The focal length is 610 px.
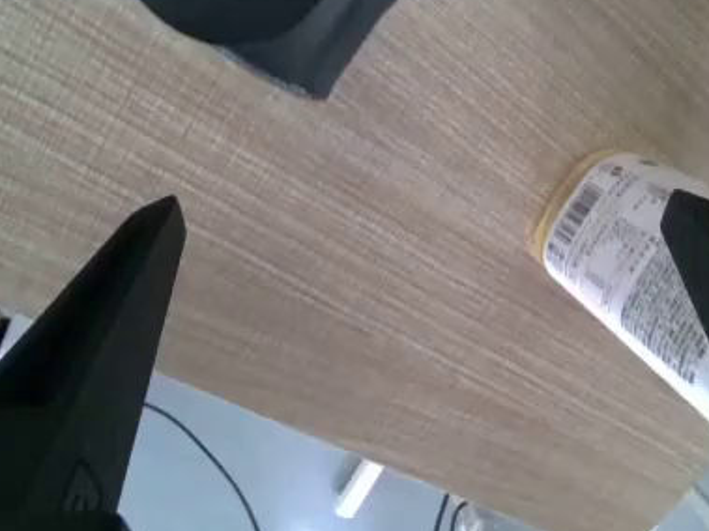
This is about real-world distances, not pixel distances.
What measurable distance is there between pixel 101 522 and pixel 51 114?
190mm

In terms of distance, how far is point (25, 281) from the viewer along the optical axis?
0.237m

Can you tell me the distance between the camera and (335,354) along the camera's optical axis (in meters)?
0.277

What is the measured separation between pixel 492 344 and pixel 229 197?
143mm

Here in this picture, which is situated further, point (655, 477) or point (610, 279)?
point (655, 477)

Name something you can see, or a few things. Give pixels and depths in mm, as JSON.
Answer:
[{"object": "worktop", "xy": [335, 268], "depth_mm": 260}, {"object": "labelled bottle", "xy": [622, 268], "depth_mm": 224}]

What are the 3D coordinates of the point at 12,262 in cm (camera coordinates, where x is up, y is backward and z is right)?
(0.1, -23.3, -12.9)

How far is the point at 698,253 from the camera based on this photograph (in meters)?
0.110

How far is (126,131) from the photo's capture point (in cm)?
22.1

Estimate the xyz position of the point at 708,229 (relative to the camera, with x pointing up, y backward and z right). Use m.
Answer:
(0.007, -0.107, 0.063)

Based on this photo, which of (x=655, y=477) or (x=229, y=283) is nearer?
(x=229, y=283)

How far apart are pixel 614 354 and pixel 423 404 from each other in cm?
10.4

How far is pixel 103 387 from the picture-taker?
8.6 cm

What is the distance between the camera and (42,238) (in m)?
0.231

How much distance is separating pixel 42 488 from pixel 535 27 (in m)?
0.231

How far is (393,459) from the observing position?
30.9 cm

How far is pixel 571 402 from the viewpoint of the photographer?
0.319 m

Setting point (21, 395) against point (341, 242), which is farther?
point (341, 242)
